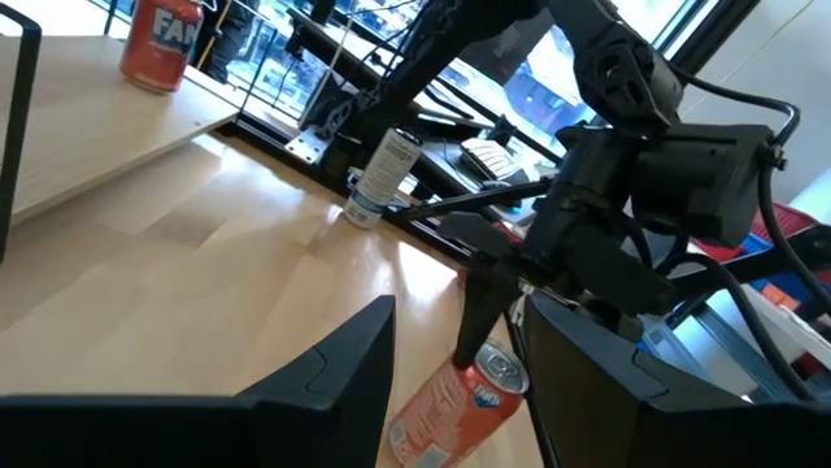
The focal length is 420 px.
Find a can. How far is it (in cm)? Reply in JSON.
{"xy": [469, 398], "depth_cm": 30.0}
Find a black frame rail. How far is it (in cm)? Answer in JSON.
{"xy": [30, 38], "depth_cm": 21.9}
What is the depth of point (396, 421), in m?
0.356
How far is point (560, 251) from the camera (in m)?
0.304
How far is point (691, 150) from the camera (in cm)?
27.8
